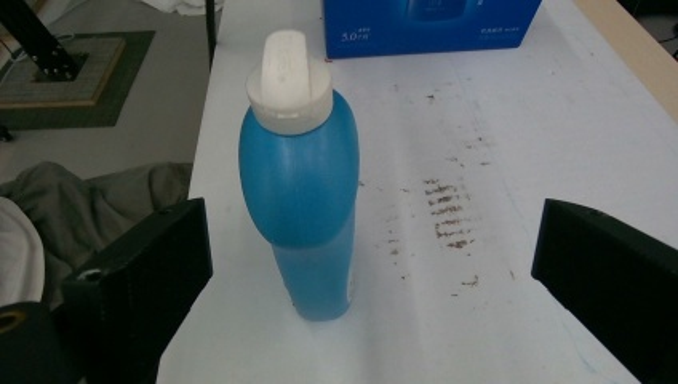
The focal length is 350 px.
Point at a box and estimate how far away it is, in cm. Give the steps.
Position in the image: (373, 28)
Opposite edges: (325, 29), (526, 29)
Size in the image = 526 - 325 = 201 px
Actual size ~ 24.3 cm
Depth = focal length * actual size / size in the image = 350 * 24.3 / 201 = 42.3 cm
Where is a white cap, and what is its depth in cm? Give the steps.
Position in the image: (290, 82)
Opposite edges: (272, 35), (304, 132)
Size in the image = sqrt((304 - 272)**2 + (132 - 35)**2) = 102 px
Actual size ~ 3.8 cm
Depth = focal length * actual size / size in the image = 350 * 3.8 / 102 = 13.0 cm
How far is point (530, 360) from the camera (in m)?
0.24
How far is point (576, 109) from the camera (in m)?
0.38
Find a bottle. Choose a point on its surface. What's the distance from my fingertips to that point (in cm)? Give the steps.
Where the fingertips would meet: pixel (366, 212), depth ~ 11.2 cm
Bottle: pixel (298, 149), depth ~ 13.4 cm
Forward = object depth - fingertip depth = 13.4 - 11.2 = 2.2 cm
Right of the fingertips ~ -2.4 cm
Down from the fingertips ~ -2.3 cm
Total distance = sqrt(forward**2 + right**2 + down**2) = sqrt(2.2**2 + (-2.4)**2 + (-2.3)**2) = 4.0 cm
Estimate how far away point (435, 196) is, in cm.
32.1
